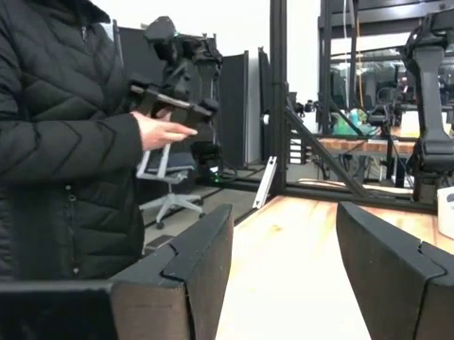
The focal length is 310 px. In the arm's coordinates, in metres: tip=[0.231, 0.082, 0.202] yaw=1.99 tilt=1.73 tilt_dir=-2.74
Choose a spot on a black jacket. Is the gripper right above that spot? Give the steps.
Black jacket: at (46, 132)
Going straight down, the gripper lands: below the picture
Error right in the picture ≈ -0.308 m
Error up in the picture ≈ 0.321 m
Picture right, in the arm's axes = (cos(yaw), sin(yaw)) = (cos(1.99), sin(1.99)) = (-0.407, 0.913)
Picture up, in the arm's axes = (-sin(yaw), cos(yaw)) = (-0.913, -0.407)
Move = error right × picture right + error up × picture up = -0.308 × (-0.407, 0.913) + 0.321 × (-0.913, -0.407) = (-0.168, -0.412) m
New position = tip + move = (0.231, 0.082) + (-0.168, -0.412) = (0.063, -0.330) m
Distance to move = √((-0.168)² + (-0.412)²) = 0.445 m
Lined up (within 0.02 m)? 0.445 ≥ 0.02, so no
